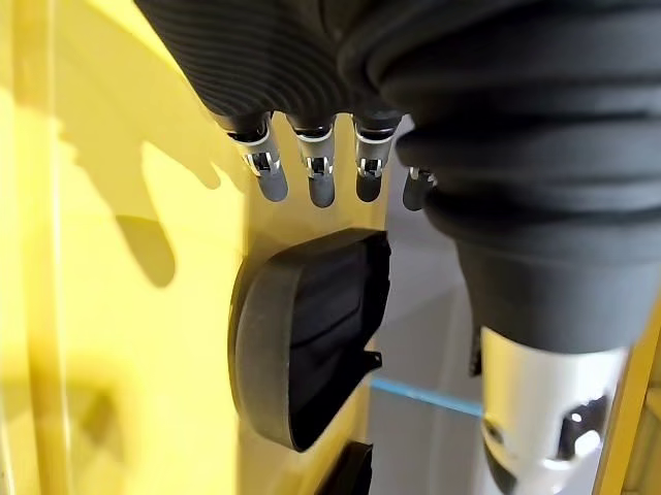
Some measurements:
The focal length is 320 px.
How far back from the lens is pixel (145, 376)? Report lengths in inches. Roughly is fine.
approx. 7 inches
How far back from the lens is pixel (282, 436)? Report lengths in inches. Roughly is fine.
approx. 11 inches
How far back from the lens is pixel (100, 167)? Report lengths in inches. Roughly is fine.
approx. 6 inches
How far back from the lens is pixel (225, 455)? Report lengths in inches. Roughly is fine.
approx. 11 inches
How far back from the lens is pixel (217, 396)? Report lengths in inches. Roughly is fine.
approx. 10 inches
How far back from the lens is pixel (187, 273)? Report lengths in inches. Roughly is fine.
approx. 8 inches
